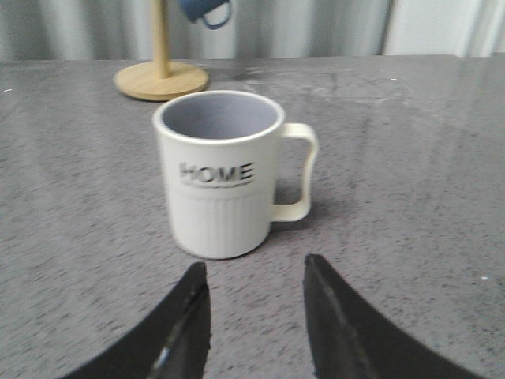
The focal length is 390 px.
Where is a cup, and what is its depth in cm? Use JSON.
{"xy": [219, 213], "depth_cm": 25.5}
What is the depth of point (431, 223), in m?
0.320
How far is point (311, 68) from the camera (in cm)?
64.8
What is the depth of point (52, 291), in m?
0.253
